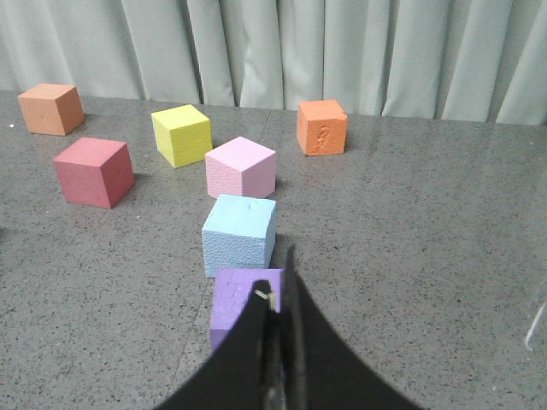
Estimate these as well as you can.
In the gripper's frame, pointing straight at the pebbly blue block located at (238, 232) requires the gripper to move down.
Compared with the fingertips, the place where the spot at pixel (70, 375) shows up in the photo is lower.
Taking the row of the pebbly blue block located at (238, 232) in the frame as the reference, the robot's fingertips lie below it.
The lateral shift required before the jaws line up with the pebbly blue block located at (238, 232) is 35 mm left.
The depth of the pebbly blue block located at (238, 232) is 383 mm.
